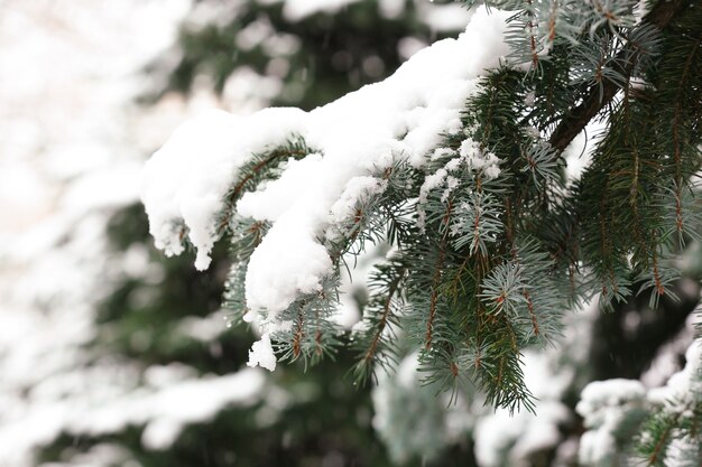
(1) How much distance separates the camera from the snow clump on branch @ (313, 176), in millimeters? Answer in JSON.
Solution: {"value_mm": 819}
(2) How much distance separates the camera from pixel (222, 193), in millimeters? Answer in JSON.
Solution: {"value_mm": 877}
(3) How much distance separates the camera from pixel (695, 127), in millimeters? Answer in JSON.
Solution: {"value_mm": 812}
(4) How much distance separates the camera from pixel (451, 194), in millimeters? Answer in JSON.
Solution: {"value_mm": 768}
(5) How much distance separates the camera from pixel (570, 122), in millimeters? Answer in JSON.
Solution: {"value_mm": 836}
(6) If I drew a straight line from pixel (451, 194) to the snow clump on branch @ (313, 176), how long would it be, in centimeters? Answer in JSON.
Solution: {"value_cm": 12.5}
